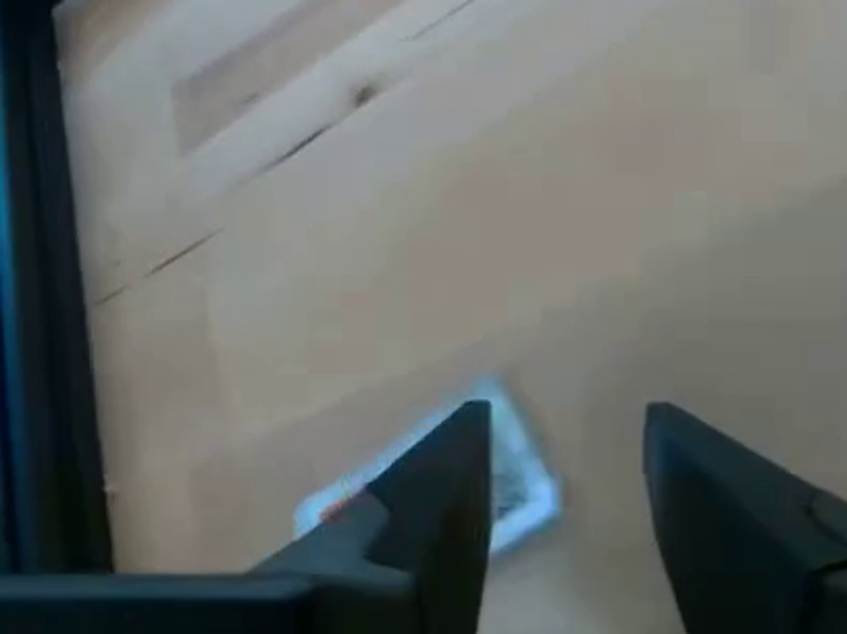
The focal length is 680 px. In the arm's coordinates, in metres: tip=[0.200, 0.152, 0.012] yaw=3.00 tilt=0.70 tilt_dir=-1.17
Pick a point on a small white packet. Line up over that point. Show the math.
Small white packet: at (523, 485)
Going straight down, the gripper lands at: (605, 445)
Offset right in the image ≈ -0.017 m
Offset up in the image ≈ -0.007 m
Image right, in the arm's axes = (cos(yaw), sin(yaw)) = (cos(3.00), sin(3.00)) = (-0.990, 0.141)
Image up, in the arm's axes = (-sin(yaw), cos(yaw)) = (-0.141, -0.990)
Move = offset right * image right + offset up * image up = -0.017 * (-0.990, 0.141) + (-0.007) * (-0.141, -0.990) = (0.018, 0.005) m
New position = tip + move = (0.200, 0.152) + (0.018, 0.005) = (0.218, 0.157) m
Distance to move = sqrt(0.018^2 + 0.005^2) = 0.019 m
Lined up before moving (within 0.02 m)? 0.019 < 0.02, so yes
